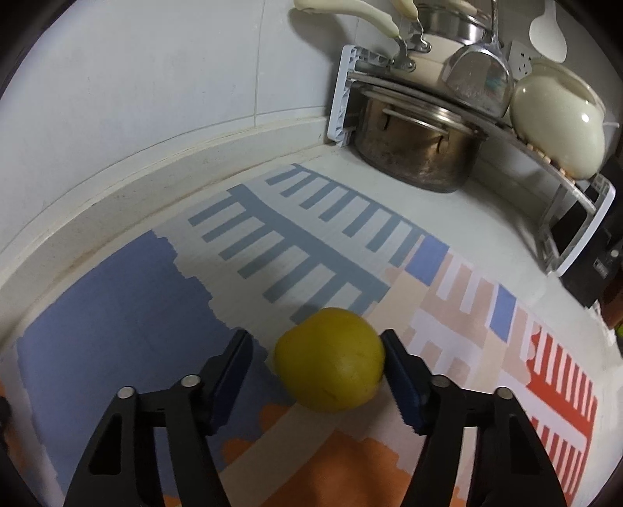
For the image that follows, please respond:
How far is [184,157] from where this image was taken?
186 mm

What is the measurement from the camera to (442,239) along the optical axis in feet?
0.713

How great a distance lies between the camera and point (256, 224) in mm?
193

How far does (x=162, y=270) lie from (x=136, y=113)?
0.463 ft

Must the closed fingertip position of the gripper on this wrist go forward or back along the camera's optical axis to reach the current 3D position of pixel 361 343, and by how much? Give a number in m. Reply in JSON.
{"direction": "back", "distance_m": 0.039}

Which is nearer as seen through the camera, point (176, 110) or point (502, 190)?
point (176, 110)

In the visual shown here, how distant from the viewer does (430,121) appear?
21.1 centimetres

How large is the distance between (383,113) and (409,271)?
19.7 centimetres

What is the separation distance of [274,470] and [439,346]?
4.88 inches

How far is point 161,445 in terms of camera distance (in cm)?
7.8

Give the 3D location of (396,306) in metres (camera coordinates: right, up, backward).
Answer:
(0.056, -0.026, -0.156)

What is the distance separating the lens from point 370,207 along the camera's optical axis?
22.1 cm

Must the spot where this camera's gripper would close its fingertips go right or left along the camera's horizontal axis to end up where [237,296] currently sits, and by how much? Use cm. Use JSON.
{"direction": "left", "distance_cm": 5.1}

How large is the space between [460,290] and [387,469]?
0.145m

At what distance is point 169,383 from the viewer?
0.336 feet

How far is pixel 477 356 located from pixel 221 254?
201mm

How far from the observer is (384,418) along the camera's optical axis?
10.7cm

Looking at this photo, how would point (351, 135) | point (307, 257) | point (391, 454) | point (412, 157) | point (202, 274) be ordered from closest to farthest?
point (391, 454), point (202, 274), point (307, 257), point (412, 157), point (351, 135)

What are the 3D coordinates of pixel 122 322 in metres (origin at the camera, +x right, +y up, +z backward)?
(-0.127, -0.035, -0.118)

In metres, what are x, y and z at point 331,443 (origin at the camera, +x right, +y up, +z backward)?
(0.008, -0.087, -0.096)

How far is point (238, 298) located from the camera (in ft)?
0.476

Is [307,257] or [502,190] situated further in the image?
[502,190]

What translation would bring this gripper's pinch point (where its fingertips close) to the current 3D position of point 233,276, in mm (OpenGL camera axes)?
(-56, 31, -27)

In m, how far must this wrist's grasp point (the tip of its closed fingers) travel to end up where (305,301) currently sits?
0.028

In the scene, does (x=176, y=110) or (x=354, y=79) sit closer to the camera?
(x=176, y=110)

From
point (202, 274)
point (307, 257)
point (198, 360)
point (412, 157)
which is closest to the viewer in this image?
point (198, 360)

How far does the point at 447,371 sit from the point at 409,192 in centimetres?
22.1
